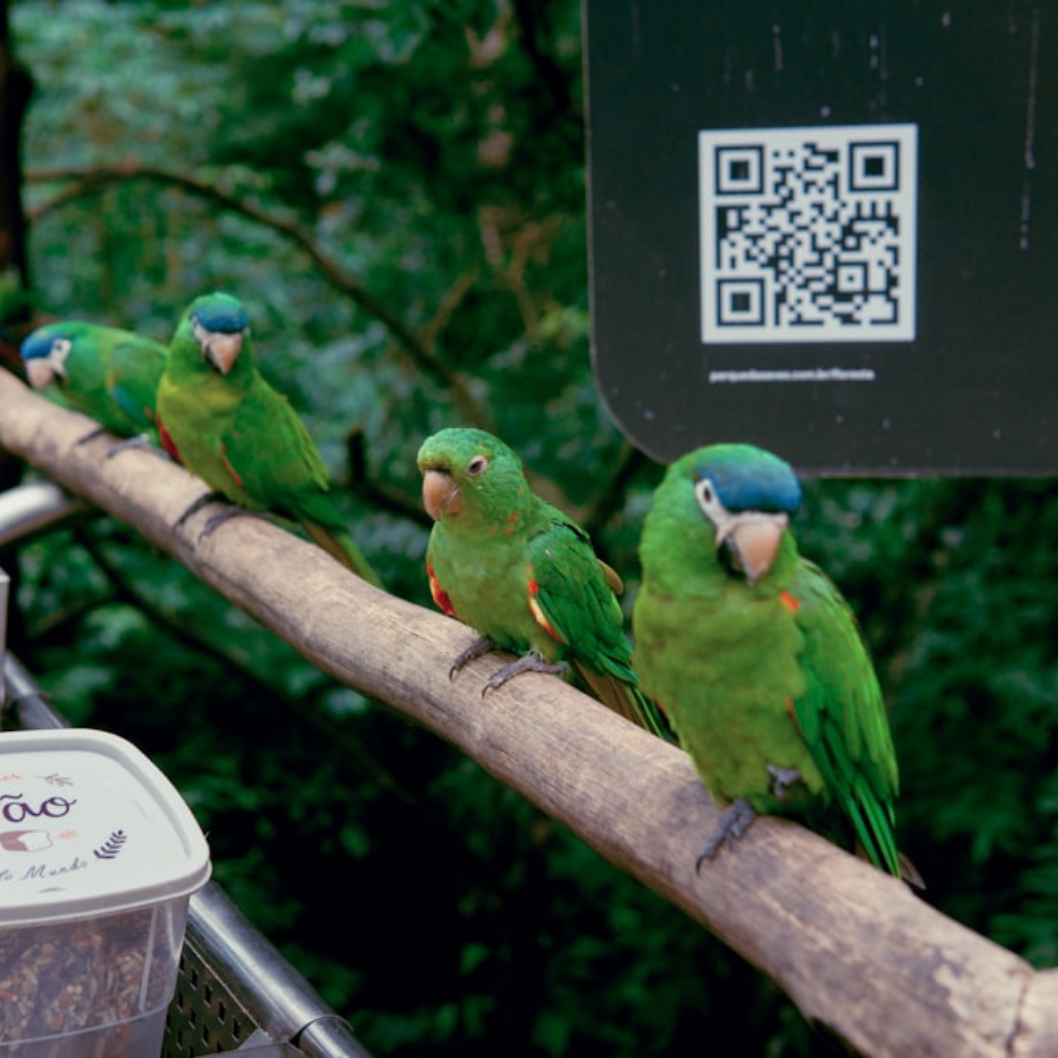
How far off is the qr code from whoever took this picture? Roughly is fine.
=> 144 cm
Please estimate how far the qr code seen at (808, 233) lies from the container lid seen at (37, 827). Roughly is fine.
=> 67 cm
